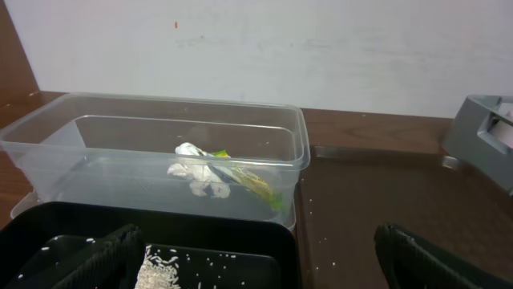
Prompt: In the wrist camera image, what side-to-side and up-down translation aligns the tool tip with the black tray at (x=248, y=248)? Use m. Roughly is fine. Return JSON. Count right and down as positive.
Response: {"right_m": -0.01, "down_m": 0.15}

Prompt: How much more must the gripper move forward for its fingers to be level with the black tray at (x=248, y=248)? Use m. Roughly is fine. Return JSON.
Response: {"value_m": 0.13}

